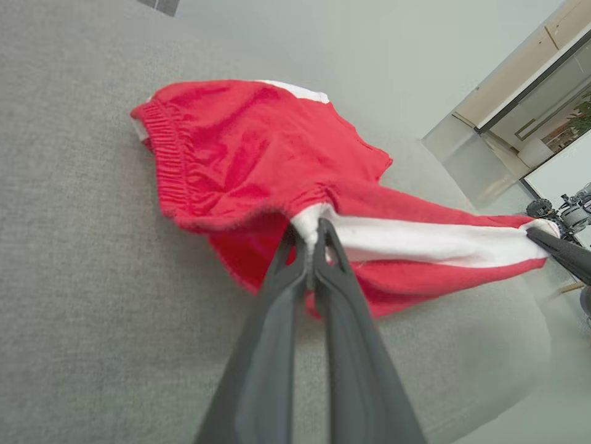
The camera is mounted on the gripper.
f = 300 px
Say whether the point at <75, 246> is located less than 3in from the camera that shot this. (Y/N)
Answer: N
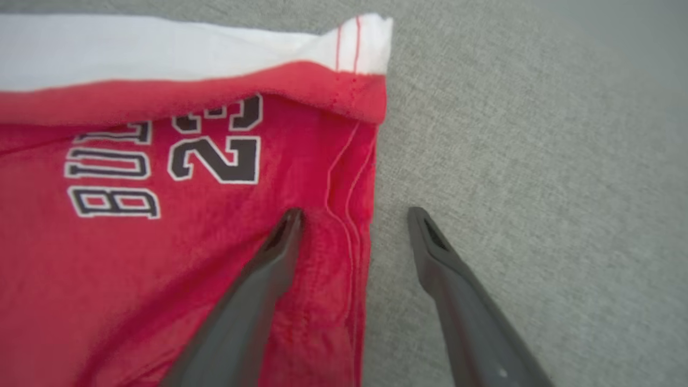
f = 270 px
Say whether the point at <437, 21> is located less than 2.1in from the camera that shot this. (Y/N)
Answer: N
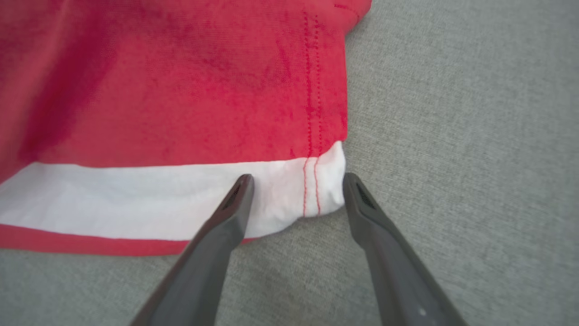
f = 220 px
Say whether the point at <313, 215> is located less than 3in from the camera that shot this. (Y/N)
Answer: N
